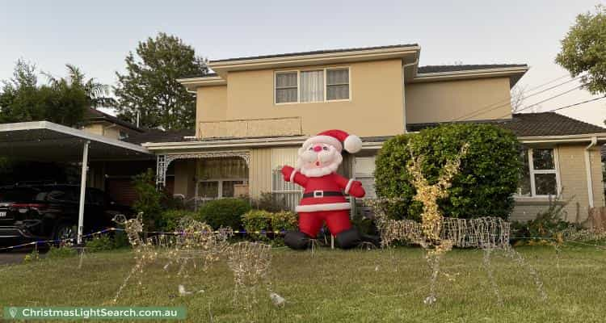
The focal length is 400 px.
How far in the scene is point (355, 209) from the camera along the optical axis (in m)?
11.7

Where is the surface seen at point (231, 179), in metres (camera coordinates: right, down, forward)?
(-2.55, 0.65, 14.34)

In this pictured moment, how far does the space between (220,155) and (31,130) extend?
5.11 metres

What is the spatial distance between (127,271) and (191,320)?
334cm

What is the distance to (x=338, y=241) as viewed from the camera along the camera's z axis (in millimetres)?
8172

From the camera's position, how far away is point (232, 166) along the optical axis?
14312 mm

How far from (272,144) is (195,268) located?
602 cm

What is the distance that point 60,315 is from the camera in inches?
160

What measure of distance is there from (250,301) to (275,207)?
7178mm

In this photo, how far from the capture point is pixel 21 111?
14.3 m

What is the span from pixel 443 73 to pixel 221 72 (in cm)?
823

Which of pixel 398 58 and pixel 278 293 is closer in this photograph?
pixel 278 293

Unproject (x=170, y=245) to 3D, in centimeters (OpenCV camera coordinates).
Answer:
(-265, 168, 807)

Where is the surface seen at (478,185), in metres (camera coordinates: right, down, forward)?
(3.80, 0.52, 8.70)

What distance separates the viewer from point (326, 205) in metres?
8.23

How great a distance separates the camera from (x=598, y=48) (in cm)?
1498

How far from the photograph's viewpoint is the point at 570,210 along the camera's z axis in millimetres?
11961

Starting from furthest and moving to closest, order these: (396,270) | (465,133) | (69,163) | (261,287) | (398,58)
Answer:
(69,163) > (398,58) > (465,133) > (396,270) > (261,287)

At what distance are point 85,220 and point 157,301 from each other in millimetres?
8130

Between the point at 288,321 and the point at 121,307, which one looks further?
the point at 121,307

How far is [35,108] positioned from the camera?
47.3ft

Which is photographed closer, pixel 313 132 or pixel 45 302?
pixel 45 302

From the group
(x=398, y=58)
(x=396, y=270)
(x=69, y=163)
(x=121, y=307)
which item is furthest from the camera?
(x=69, y=163)
